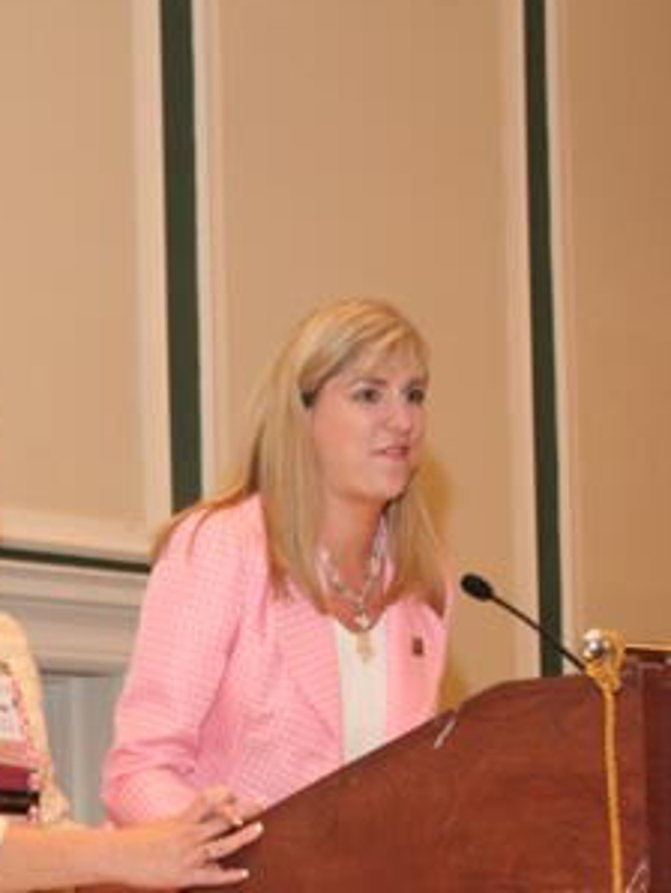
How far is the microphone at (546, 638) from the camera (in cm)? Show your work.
Edges: (461, 576), (586, 667)
True span across the view ≈ 15.7 cm
Span in pixels = √((586 − 461)² + (667 − 576)²) = 155 px
Focal length ≈ 2340 px
Distance from the camera = focal length × true span / span in pixels = 2340 × 15.7 / 155 = 237.0 cm
